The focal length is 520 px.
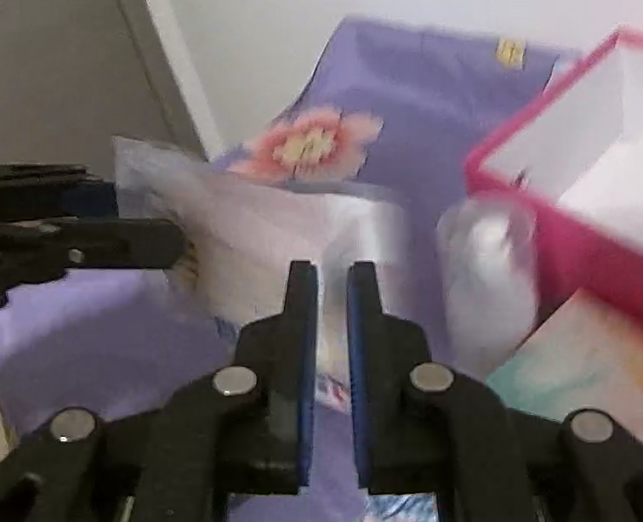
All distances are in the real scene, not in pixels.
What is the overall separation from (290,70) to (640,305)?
822mm

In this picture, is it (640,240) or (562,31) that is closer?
(640,240)

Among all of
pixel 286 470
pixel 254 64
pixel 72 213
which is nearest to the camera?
pixel 286 470

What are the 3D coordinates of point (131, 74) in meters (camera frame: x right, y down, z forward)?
(-0.550, -0.513, 1.356)

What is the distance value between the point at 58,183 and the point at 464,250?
183mm

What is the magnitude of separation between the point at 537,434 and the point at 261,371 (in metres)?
0.045

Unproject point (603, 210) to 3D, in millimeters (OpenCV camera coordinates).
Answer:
(200, -28, 334)

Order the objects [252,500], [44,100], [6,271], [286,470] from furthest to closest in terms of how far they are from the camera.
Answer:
[44,100], [252,500], [6,271], [286,470]

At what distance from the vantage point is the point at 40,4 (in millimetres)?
1124

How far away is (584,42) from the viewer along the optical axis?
39.2 cm

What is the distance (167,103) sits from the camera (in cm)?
145.3

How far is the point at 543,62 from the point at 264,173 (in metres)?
0.288

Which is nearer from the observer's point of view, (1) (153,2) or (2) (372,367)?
(2) (372,367)

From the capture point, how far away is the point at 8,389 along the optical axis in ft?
1.208

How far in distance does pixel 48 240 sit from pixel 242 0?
0.900m

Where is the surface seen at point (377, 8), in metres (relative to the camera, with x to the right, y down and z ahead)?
(0.071, -0.319, 0.607)

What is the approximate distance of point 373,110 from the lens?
55.2 centimetres

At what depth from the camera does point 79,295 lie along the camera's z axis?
43.8 centimetres

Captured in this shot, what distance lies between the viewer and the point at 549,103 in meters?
0.297

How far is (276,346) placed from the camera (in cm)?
9.2

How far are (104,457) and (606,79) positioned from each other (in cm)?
37.9

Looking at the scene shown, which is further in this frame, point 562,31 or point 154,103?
point 154,103

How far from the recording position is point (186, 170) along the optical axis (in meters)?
0.165
